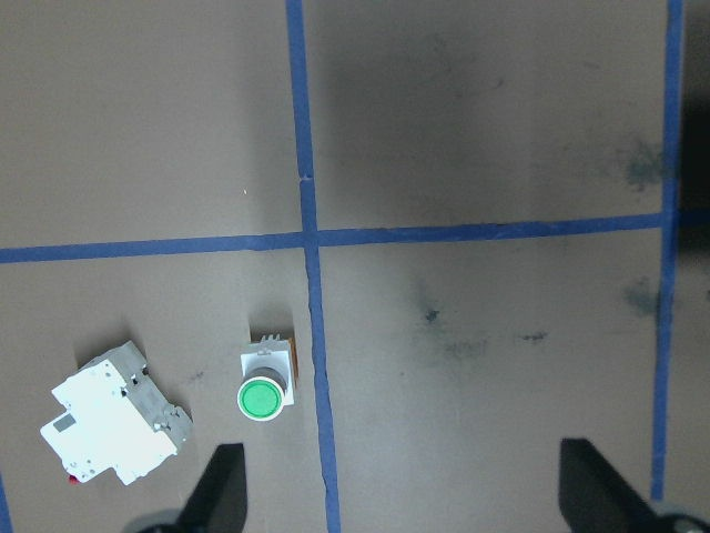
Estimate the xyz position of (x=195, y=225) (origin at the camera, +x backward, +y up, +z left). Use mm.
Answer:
(-338, 25, 109)

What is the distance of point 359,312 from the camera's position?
35.1 cm

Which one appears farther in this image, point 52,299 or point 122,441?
point 52,299

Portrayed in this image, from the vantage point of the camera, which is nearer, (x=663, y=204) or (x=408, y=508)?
(x=663, y=204)

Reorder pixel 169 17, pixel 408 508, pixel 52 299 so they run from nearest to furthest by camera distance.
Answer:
pixel 169 17
pixel 52 299
pixel 408 508

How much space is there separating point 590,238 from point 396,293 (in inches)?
5.38

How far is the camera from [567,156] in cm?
33.8

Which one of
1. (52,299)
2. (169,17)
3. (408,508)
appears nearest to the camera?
(169,17)

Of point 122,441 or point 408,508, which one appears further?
point 408,508

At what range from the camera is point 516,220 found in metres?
0.344

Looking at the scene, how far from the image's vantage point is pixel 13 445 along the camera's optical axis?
1.176 feet

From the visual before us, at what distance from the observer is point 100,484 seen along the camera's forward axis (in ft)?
1.199

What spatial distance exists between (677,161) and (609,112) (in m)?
0.058

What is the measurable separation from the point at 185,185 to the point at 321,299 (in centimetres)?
11.5

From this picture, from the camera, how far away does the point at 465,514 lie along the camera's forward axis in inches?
14.92

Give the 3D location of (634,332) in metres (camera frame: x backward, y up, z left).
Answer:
(-0.360, -0.049, -0.191)

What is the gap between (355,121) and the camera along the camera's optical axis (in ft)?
1.082

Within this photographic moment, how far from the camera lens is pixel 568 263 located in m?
0.350

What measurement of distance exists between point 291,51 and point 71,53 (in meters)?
0.136

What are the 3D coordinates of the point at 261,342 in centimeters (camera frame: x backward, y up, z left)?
(-33.2, -5.1, 6.5)

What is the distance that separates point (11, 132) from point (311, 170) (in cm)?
19.1

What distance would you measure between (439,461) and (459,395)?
0.052 metres

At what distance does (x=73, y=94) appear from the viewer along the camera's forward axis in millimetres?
321
